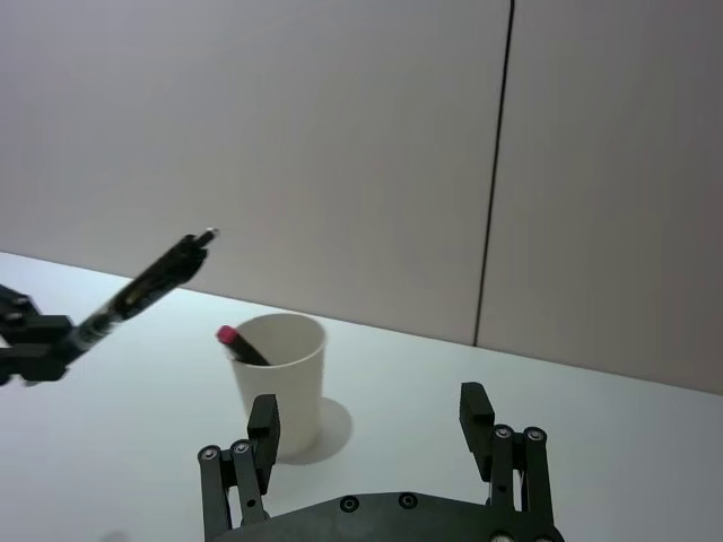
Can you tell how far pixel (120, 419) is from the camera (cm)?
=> Close to 45.6 centimetres.
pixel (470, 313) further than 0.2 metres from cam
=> Yes.
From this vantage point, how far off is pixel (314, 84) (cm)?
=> 47.9 centimetres or so.
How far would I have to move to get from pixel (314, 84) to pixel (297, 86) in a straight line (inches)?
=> Somewhere around 0.8 inches.
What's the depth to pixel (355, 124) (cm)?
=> Depth: 48.1 centimetres.
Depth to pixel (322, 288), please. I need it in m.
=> 0.587 metres.
